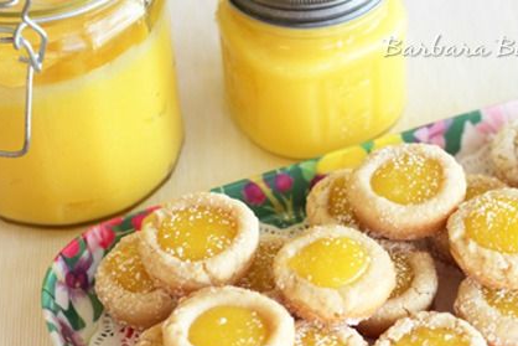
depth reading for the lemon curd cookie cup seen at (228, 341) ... 54 cm.
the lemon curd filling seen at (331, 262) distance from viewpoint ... 57 cm.
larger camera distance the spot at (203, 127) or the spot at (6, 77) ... The spot at (203, 127).
